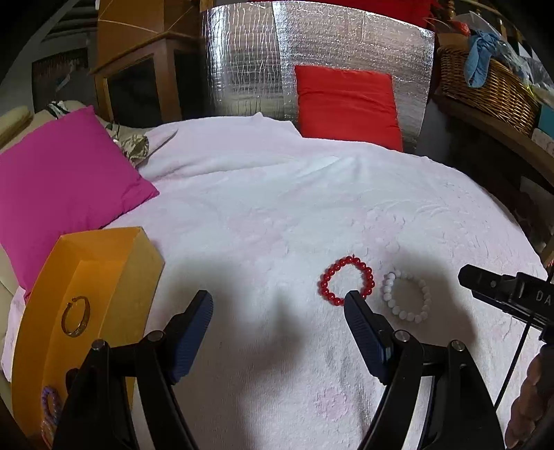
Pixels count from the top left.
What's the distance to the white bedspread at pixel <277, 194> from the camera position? 35.8 cm.
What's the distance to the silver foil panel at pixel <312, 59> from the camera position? 63.4 cm.
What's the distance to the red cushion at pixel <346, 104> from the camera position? 62.8 cm.
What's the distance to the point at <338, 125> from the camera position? 63.2 cm.
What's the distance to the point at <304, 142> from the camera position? 50.6 cm.
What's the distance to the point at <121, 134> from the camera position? 52.3 cm.
